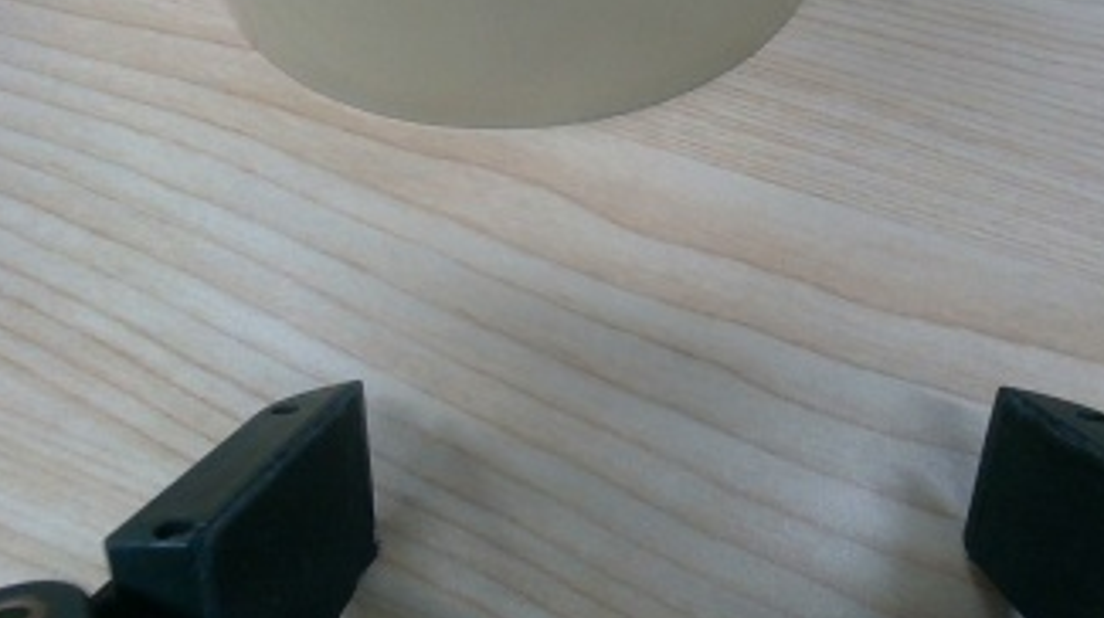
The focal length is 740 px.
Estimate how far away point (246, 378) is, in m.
0.11
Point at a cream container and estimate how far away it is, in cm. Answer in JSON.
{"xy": [514, 45], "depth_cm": 12.3}
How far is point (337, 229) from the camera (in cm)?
12.6
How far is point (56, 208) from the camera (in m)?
0.13
